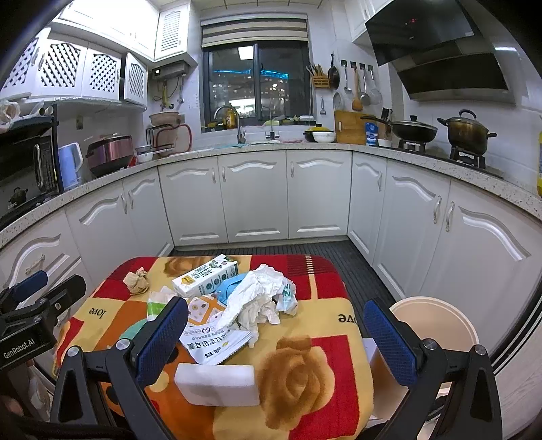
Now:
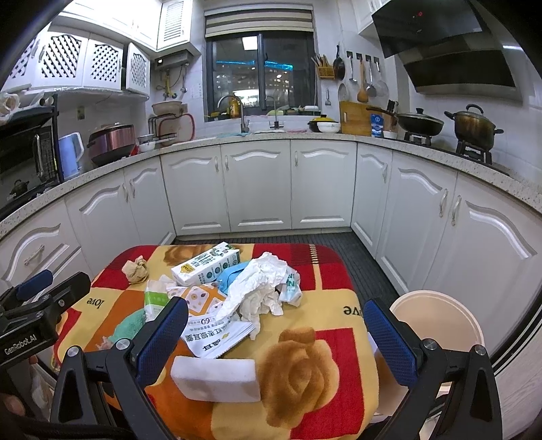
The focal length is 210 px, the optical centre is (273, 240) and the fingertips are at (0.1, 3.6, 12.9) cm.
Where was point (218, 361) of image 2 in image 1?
[218, 368]
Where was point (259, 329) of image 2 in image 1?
[257, 337]
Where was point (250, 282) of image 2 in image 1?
[248, 292]
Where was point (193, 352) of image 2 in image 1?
[195, 359]
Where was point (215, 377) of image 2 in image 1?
[216, 383]
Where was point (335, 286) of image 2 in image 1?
[330, 295]
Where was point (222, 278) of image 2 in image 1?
[221, 289]
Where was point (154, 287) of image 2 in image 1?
[156, 298]
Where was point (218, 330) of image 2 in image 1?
[218, 339]
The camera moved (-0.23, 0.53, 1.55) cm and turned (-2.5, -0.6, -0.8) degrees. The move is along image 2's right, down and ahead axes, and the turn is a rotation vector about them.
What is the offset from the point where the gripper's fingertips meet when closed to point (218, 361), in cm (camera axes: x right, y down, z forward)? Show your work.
In image 1: (218, 368)
Lens distortion: too large to triangulate
Depth ≈ 18.6 cm
Right of the camera ≈ -5.7 cm
Down from the camera ≈ 12.6 cm
Offset = (right, down, depth) - fingertips = (-5.7, 12.6, 18.6) - (0.1, 3.6, 12.9) = (-5.8, 9.0, 5.7) cm
Would the fingertips close on that exact spot? no
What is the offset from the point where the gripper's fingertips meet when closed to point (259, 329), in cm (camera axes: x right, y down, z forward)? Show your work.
In image 1: (257, 337)
Lens distortion: small
Without the rotation = (257, 337) rotated by (2.5, 0.6, 0.8) degrees = (258, 326)
Parallax in y = 326 - 329 = -3 px, too small to triangulate
Depth ≈ 27.7 cm
Right of the camera ≈ -1.9 cm
Down from the camera ≈ 12.5 cm
Offset = (right, down, depth) - fingertips = (-1.9, 12.5, 27.7) - (0.1, 3.6, 12.9) = (-2.0, 8.9, 14.8) cm
Would the fingertips close on that exact spot? no
